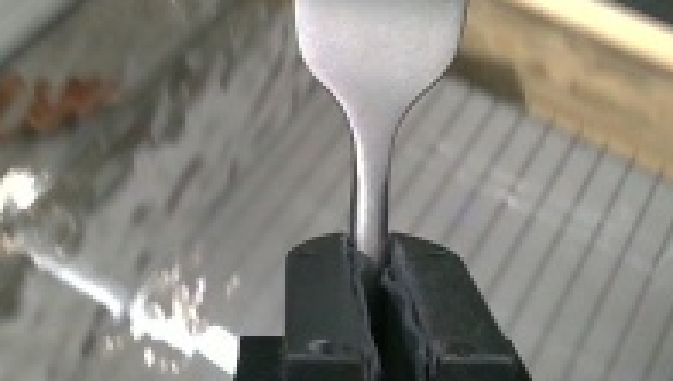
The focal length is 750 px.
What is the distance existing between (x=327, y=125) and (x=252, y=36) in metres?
0.058

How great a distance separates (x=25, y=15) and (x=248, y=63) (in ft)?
0.401

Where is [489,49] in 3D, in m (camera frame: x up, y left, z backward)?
(0.050, -0.055, -0.278)

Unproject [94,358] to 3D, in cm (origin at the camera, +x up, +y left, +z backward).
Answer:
(-4.9, 7.1, -21.3)

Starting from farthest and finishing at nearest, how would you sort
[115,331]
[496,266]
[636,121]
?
[636,121] > [496,266] > [115,331]

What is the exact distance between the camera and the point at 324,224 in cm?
24.3

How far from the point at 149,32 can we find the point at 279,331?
9.7 centimetres

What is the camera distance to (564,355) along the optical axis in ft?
0.734

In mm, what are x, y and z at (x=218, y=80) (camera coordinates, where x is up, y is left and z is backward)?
(30, 33, -210)

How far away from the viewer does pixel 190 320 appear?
22.1 cm

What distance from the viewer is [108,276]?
22.4cm

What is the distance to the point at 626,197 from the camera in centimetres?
25.7

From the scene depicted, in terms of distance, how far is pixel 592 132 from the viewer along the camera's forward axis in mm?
269

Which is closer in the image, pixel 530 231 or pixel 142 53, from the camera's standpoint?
pixel 142 53

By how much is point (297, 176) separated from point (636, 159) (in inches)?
4.65

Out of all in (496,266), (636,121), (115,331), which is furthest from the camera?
(636,121)

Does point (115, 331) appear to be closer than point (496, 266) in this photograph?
Yes

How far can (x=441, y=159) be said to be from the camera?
0.262m

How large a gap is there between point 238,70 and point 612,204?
0.132m

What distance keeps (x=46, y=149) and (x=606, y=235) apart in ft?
0.576

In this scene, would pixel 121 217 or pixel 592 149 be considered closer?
pixel 121 217

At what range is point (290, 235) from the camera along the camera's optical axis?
0.783 feet

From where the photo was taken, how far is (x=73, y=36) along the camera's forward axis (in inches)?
7.53
